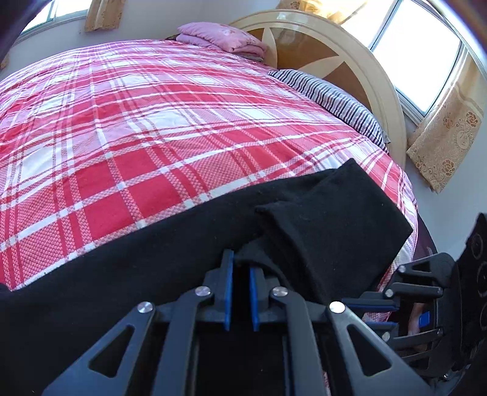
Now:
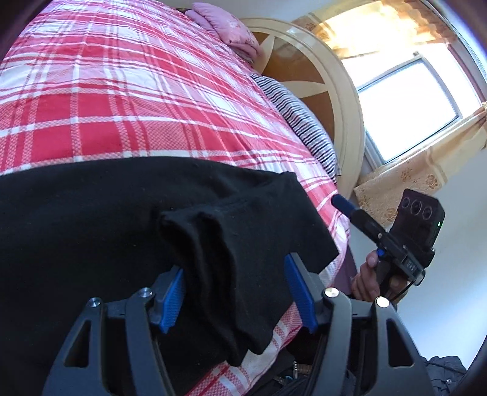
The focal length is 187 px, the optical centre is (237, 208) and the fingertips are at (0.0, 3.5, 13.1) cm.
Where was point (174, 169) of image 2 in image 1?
[240, 205]
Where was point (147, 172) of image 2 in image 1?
[216, 218]
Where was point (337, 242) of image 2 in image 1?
[408, 217]
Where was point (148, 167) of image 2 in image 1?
[215, 211]
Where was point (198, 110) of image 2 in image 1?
[238, 131]
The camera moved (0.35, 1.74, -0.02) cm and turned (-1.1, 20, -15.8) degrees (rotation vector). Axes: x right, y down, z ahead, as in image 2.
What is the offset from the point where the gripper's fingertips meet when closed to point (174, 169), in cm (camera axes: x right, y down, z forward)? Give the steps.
Match in image 1: (240, 205)
Lens distortion: small
With the camera's turn undone = (240, 205) rotated by (1.1, -20, 15.8) degrees = (174, 193)
Disparity in y = 193 - 169 = 24 px
Pixels from centre = 193 - 208 = -15 px
Depth = (focal length · move down - pixels from centre · move ahead) / disparity = (187 · 1.74 - (-15) · (-0.02)) / 24 = (325.38 - 0.3) / 24 = 325.08 / 24 = 13.5 cm
Right of the camera ≈ -4.8 cm
Down from the camera ≈ -2.9 cm
Offset = (right, down, depth) - fingertips = (-4.8, -2.9, 13.5) - (0.0, 3.5, 13.1) = (-4.8, -6.4, 0.4) cm
Is that point where the fingertips would close? no
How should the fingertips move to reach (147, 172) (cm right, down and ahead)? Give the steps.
Match in image 1: (216, 218)
Lens distortion: too large to triangulate
Depth by eye ≈ 11.6 cm
Right of the camera ≈ -6.2 cm
Down from the camera ≈ -2.4 cm
Offset = (right, down, depth) - fingertips = (-6.2, -2.4, 11.6) - (0.0, 3.5, 13.1) = (-6.2, -5.9, -1.5) cm
Is that point where the fingertips would close? no
